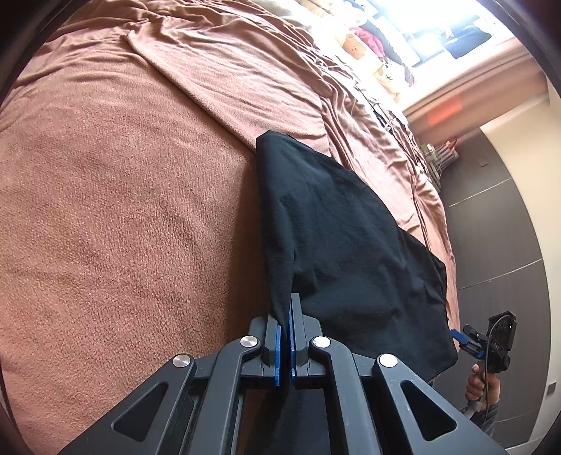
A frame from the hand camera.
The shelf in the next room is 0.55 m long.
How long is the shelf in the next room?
The shelf in the next room is 0.55 m long.
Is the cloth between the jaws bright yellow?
No, it's dark navy or black.
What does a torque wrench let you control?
How tightly a fastener is turned
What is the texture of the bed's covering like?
It looks soft and fuzzy, with some wrinkles and creases.
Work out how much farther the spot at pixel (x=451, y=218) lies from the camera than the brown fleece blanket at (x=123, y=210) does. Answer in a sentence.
Depth-wise, the spot at pixel (x=451, y=218) exceeds the brown fleece blanket at (x=123, y=210) by 1.243 m.
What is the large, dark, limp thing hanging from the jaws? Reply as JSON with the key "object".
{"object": "cloth or garment"}
